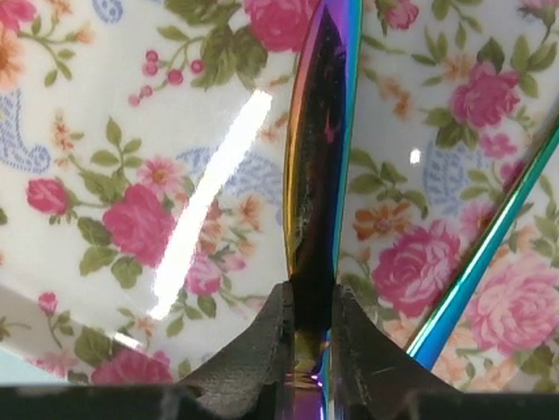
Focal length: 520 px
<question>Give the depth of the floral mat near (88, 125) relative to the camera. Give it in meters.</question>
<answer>0.156</answer>
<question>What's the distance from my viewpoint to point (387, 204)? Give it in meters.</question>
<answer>0.151</answer>
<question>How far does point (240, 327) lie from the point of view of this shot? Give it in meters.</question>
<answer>0.171</answer>
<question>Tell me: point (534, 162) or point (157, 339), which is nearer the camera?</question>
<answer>point (534, 162)</answer>
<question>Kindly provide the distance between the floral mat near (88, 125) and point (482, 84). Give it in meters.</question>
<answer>0.112</answer>
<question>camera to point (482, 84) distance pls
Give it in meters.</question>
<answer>0.137</answer>
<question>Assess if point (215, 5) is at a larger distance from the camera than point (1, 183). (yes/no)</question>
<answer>No</answer>
